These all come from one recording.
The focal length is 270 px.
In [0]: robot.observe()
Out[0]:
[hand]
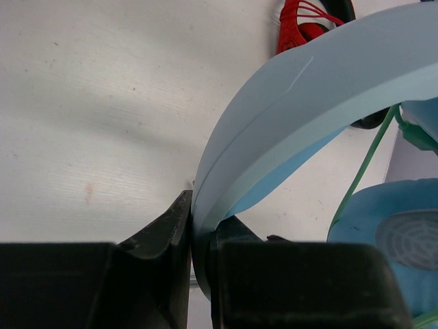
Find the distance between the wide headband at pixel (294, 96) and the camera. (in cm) 7.6 centimetres
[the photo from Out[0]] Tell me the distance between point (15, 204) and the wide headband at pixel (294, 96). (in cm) 34.4 centimetres
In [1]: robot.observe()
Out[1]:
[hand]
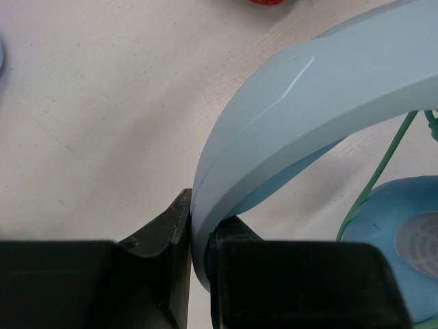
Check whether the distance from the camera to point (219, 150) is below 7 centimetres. Nope
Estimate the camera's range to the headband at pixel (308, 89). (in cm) 6.9 centimetres
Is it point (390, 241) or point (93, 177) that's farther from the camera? Point (93, 177)
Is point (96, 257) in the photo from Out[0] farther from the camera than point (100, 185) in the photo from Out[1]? Nope
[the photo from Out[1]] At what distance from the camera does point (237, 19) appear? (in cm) 30.0 centimetres
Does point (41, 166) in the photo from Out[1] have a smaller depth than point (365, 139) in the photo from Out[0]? Yep
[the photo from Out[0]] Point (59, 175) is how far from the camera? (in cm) 32.2 centimetres
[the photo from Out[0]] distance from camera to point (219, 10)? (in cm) 38.3 centimetres
